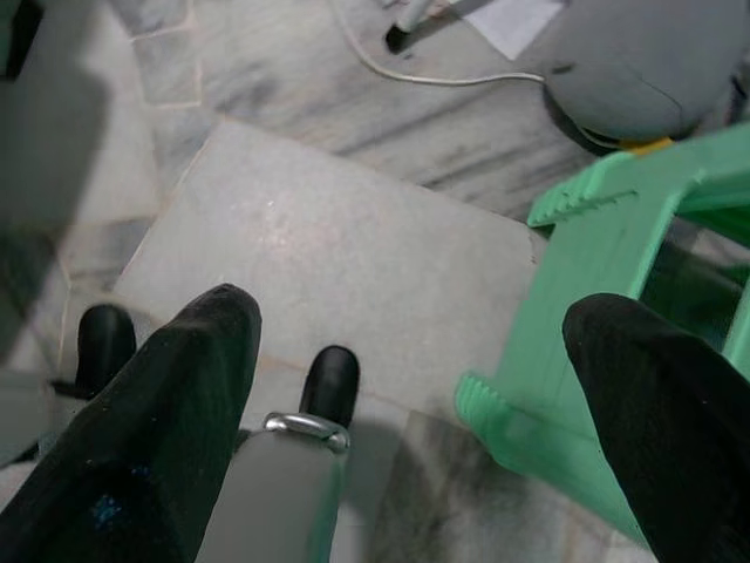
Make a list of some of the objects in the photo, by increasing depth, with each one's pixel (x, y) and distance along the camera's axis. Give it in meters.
green plastic stool: [611, 221]; 0.481 m
gray round device base: [620, 69]; 0.554 m
yellow object: [640, 149]; 0.610 m
white cable: [353, 42]; 0.685 m

